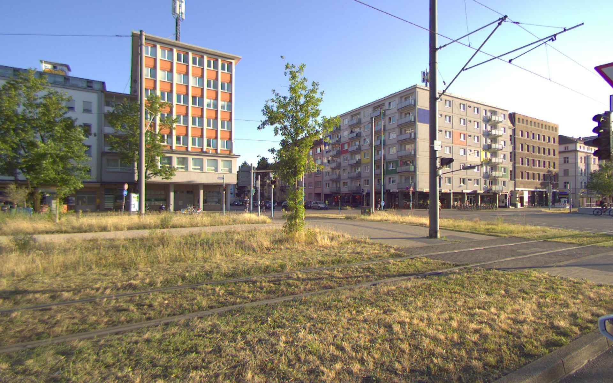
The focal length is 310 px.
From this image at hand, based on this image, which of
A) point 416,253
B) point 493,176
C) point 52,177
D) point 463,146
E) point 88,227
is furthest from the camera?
point 493,176

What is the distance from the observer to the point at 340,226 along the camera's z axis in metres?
14.3

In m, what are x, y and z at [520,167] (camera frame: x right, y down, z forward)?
(48.87, -5.91, 72.50)

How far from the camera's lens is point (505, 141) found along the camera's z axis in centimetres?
6947

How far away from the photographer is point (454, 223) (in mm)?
15486

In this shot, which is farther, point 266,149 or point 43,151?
point 43,151

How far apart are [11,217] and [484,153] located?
72.1 metres

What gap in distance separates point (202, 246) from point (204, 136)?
1562 inches

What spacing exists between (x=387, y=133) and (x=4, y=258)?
59.4 m

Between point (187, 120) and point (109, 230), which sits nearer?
point (109, 230)

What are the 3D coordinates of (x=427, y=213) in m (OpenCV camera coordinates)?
(4.55, 0.73, 12.01)

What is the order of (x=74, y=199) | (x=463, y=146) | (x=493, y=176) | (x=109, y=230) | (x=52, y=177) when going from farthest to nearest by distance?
(x=493, y=176) → (x=463, y=146) → (x=74, y=199) → (x=52, y=177) → (x=109, y=230)

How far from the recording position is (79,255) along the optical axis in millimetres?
8495

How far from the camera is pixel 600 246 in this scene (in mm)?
9543

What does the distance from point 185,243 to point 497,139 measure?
74682 mm

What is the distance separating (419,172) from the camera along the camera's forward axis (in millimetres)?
55430

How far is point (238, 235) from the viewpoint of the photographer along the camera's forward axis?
1133 cm

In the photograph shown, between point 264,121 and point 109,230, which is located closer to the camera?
point 264,121

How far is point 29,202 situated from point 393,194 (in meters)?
56.6

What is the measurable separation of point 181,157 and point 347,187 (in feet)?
124

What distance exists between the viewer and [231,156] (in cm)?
4731

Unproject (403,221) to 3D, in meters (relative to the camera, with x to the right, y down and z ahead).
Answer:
(5.16, 1.46, 17.15)

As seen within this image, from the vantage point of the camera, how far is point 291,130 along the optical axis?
10158 millimetres
